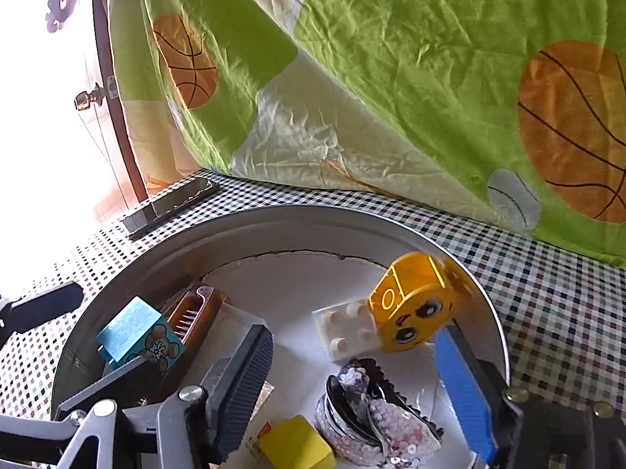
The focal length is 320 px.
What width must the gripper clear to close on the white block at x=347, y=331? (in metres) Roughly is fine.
Roughly 0.03 metres.
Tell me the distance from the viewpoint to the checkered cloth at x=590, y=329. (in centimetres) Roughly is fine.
20 centimetres, roughly.
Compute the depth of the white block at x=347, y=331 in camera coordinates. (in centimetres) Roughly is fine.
18 centimetres, roughly.
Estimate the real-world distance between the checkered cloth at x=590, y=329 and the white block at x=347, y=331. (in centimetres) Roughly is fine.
I get 20 centimetres.
